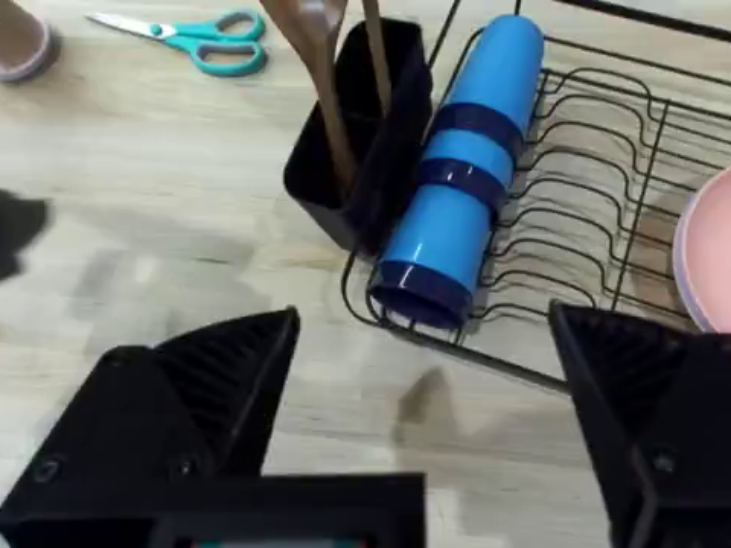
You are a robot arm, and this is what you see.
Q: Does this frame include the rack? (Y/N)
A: Y
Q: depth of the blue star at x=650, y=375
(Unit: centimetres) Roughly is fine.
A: I don't see the blue star anywhere in the frame.
